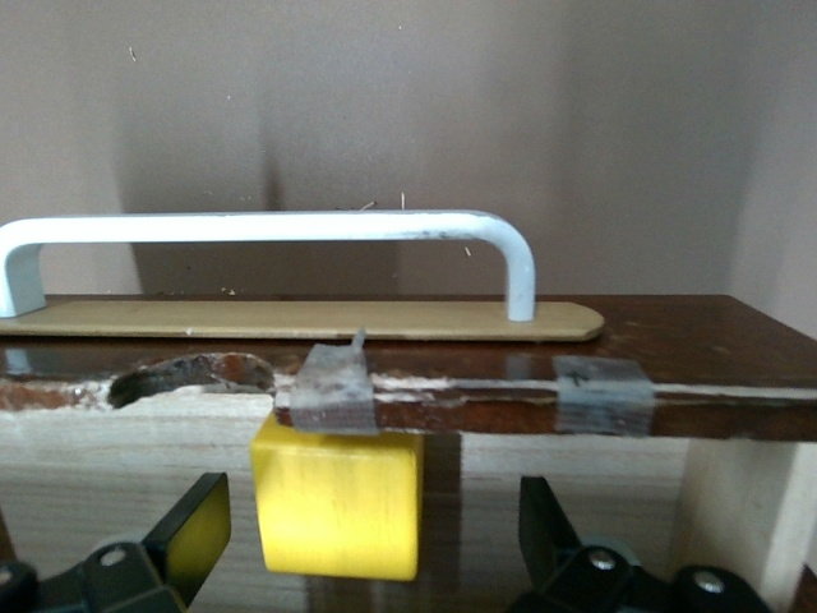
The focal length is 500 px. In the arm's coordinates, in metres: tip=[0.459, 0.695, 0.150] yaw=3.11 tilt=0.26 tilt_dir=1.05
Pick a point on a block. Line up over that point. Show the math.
Block: pixel (338, 506)
Where the gripper would land: (379, 488)
Gap right in the image ≈ -0.008 m
Gap up in the image ≈ 0.008 m (as if seen from straight overhead; perspective puts the point's pixel below the landing spot)
Image right, in the arm's axes = (cos(yaw), sin(yaw)) = (cos(3.11), sin(3.11)) = (-1.000, 0.032)
Image up, in the arm's axes = (-sin(yaw), cos(yaw)) = (-0.032, -1.000)
Move = gap right * image right + gap up * image up = -0.008 * (-1.000, 0.032) + 0.008 * (-0.032, -1.000) = (0.008, -0.008) m
Target = tip + move = (0.459, 0.695) + (0.008, -0.008) = (0.467, 0.687) m
Distance to move = sqrt(0.008^2 + (-0.008)^2) = 0.011 m
Lined up before moving (within 0.02 m)? 0.011 < 0.02, so yes
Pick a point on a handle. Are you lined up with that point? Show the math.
Handle: pixel (255, 230)
Where the gripper would land: (379, 488)
Gap right in the image ≈ -0.031 m
Gap up in the image ≈ 0.086 m
Image right, in the arm's axes = (cos(yaw), sin(yaw)) = (cos(3.11), sin(3.11)) = (-1.000, 0.032)
Image up, in the arm's axes = (-sin(yaw), cos(yaw)) = (-0.032, -1.000)
Move = gap right * image right + gap up * image up = -0.031 * (-1.000, 0.032) + 0.086 * (-0.032, -1.000) = (0.028, -0.087) m
Target = tip + move = (0.459, 0.695) + (0.028, -0.087) = (0.487, 0.608) m
Distance to move = sqrt(0.028^2 + (-0.087)^2) = 0.091 m
Lined up (within 0.02 m)? 0.091 >= 0.02, so no
